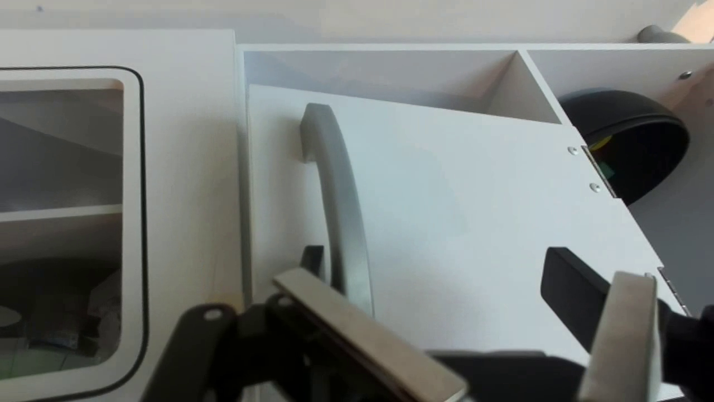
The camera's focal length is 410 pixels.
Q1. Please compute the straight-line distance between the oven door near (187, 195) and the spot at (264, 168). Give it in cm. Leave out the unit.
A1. 5.9

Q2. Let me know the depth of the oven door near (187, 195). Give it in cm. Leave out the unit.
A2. 24.3

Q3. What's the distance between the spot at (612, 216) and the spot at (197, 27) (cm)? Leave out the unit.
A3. 37.2

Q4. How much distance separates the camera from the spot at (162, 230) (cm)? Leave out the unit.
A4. 22.8

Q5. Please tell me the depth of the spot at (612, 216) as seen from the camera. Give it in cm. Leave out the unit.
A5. 26.0

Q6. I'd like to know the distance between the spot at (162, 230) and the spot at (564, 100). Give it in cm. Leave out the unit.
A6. 40.6

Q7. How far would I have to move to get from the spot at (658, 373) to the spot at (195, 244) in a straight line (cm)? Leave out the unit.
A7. 20.9

